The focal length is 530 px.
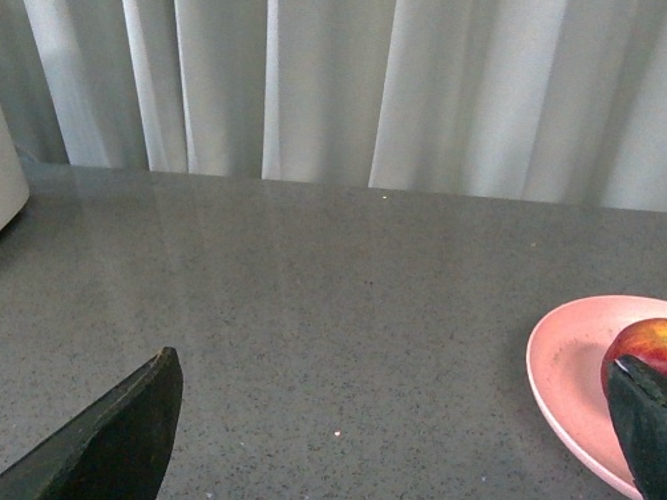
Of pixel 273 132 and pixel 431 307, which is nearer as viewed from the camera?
pixel 431 307

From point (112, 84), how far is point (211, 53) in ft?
0.57

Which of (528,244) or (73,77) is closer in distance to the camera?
(528,244)

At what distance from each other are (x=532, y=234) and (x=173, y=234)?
430 millimetres

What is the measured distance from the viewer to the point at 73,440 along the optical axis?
0.07 m

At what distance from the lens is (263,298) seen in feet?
1.73

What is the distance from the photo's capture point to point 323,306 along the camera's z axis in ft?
1.69

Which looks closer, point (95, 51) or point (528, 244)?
point (528, 244)

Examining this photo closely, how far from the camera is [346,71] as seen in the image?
2.244 feet

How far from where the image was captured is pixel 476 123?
26.95 inches

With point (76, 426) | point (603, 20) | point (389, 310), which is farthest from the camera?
point (603, 20)

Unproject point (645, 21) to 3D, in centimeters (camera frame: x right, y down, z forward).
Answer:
(35.3, -25.8, 59.4)

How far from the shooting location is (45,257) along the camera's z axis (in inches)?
23.52

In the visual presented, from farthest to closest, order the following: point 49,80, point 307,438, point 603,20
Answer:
point 49,80 > point 603,20 > point 307,438

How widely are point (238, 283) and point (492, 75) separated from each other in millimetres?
395

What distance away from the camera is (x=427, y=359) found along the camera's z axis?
450 millimetres

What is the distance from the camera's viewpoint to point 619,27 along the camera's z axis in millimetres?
595

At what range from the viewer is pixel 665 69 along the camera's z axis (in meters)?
0.61

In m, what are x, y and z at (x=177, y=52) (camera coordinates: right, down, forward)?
(-0.204, -0.257, 0.696)

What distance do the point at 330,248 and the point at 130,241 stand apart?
0.23m

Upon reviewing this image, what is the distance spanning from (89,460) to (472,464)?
1.111 feet

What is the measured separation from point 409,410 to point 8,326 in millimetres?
375

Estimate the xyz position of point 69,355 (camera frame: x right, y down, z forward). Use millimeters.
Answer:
(-228, 92, 457)
